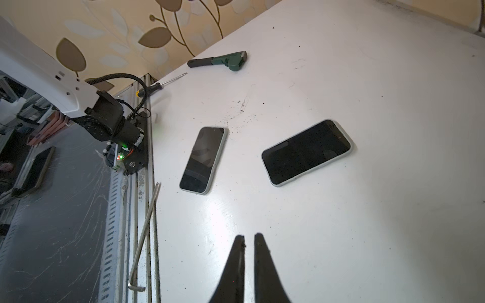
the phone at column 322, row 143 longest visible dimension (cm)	15
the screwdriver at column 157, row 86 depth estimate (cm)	58
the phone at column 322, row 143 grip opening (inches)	3
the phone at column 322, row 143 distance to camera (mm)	304
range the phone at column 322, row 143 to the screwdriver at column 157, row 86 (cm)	55
